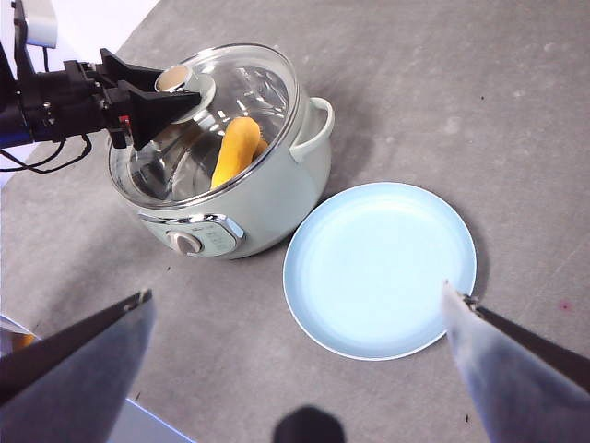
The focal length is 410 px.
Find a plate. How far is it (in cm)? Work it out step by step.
Location: (378, 268)
Opposite edges: (324, 347), (432, 193)
Apparent size = √((432 - 324)² + (347 - 193)²) = 188 px
True size ≈ 19.7 cm
Depth = focal length · true size / apparent size = 410 · 19.7 / 188 = 43.0 cm
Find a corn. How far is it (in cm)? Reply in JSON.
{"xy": [235, 152], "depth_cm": 50.0}
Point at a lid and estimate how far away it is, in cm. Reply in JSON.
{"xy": [207, 121], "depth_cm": 54.9}
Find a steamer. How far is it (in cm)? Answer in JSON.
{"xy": [250, 197], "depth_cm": 41.9}
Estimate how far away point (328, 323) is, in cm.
43.1
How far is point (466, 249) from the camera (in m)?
0.41
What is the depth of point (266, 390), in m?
0.42
